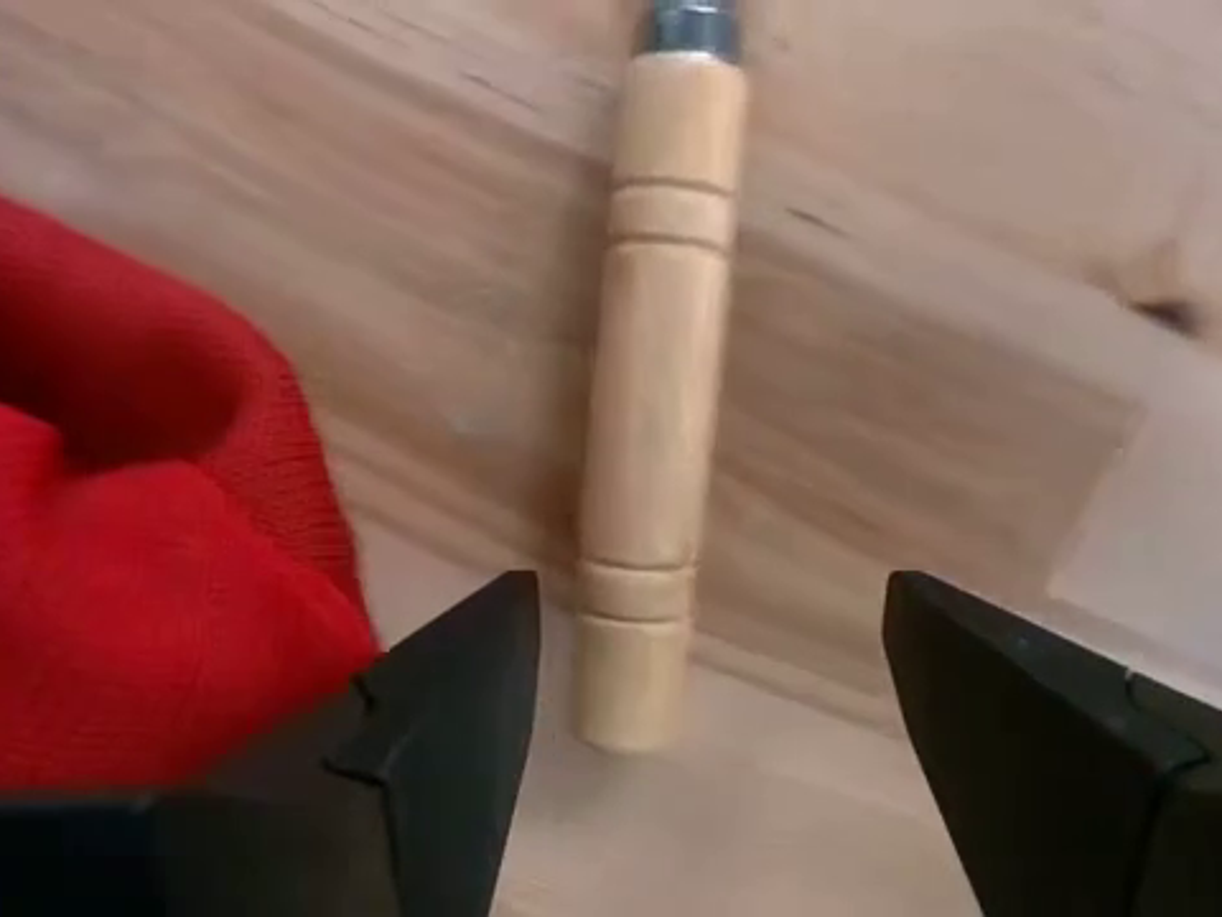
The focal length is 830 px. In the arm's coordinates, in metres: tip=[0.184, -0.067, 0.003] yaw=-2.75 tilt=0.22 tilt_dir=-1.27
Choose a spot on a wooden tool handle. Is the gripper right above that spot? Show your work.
Wooden tool handle: at (655, 406)
Where the gripper would land: (712, 555)
Error right in the image ≈ -0.009 m
Error up in the image ≈ 0.024 m
Image right, in the arm's axes = (cos(yaw), sin(yaw)) = (cos(-2.75), sin(-2.75)) = (-0.924, -0.382)
Image up, in the arm's axes = (-sin(yaw), cos(yaw)) = (0.382, -0.924)
Move = error right × image right + error up × image up = -0.009 × (-0.924, -0.382) + 0.024 × (0.382, -0.924) = (0.017, -0.019) m
New position = tip + move = (0.184, -0.067) + (0.017, -0.019) = (0.201, -0.086) m
Length of the move = √(0.017² + (-0.019)²) = 0.025 m
Lined up (within 0.02 m)? 0.025 ≥ 0.02, so no
